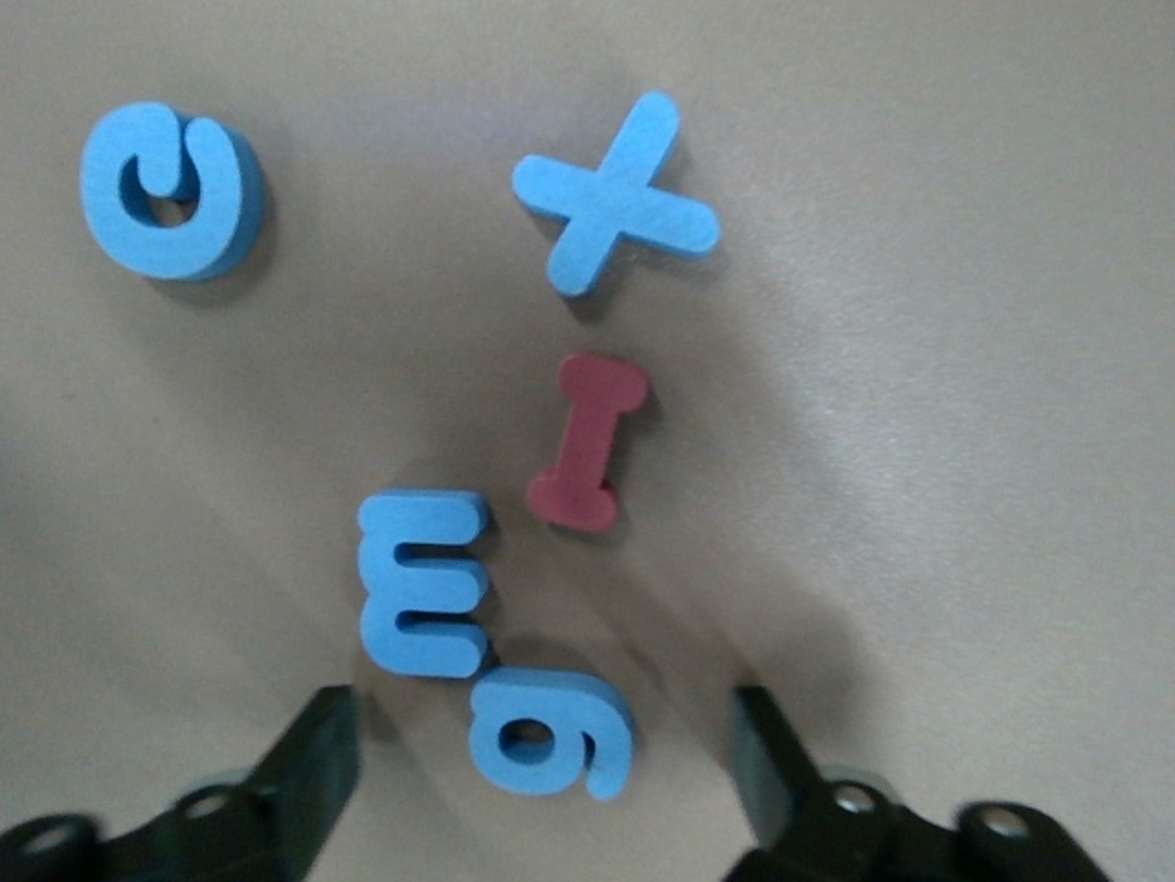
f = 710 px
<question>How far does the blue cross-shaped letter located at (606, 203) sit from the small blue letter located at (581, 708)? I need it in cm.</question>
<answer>About 9.5 centimeters</answer>
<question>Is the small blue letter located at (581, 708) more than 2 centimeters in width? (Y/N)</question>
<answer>Y</answer>
